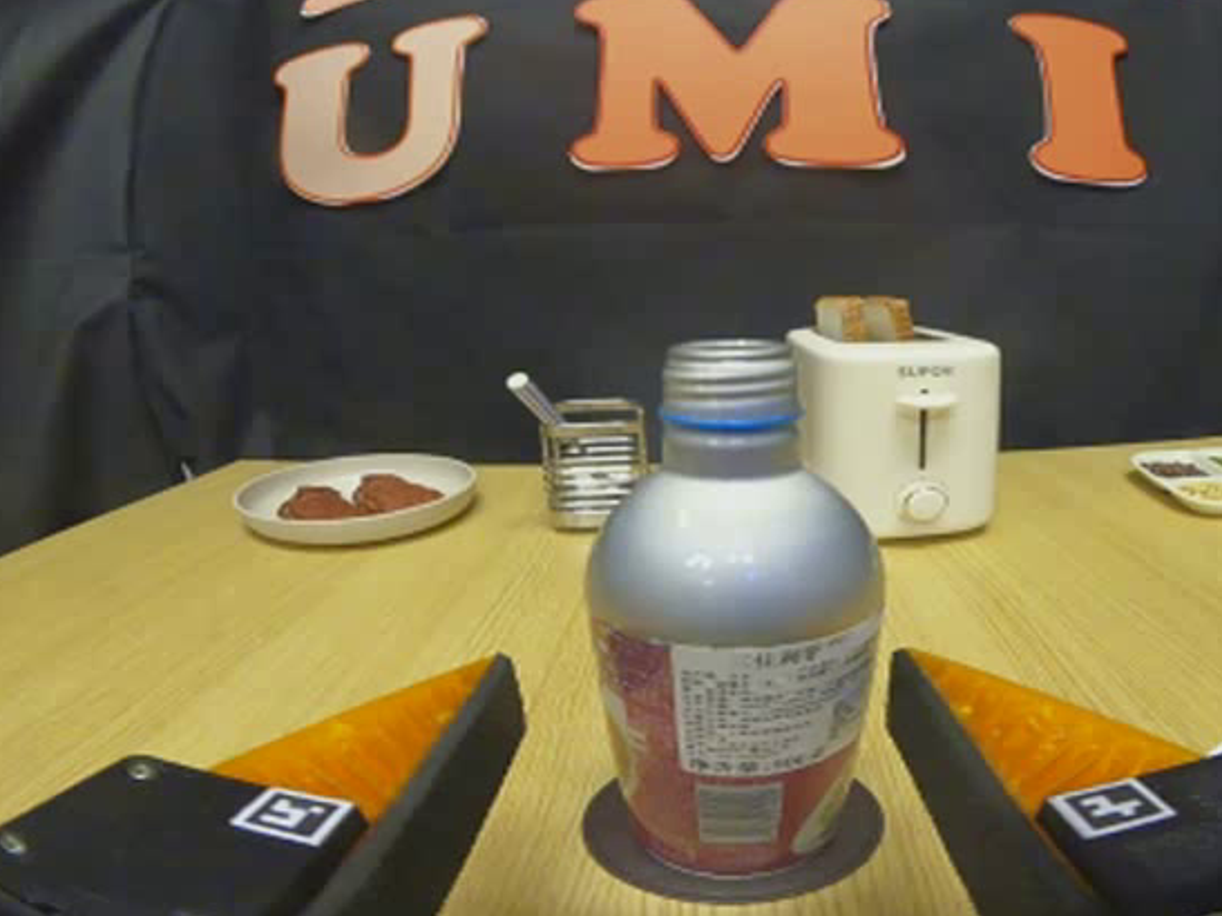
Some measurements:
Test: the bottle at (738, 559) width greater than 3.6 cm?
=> yes
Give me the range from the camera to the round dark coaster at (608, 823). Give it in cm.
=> Depth: 22.1 cm.
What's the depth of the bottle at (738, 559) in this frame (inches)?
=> That's 6.2 in.
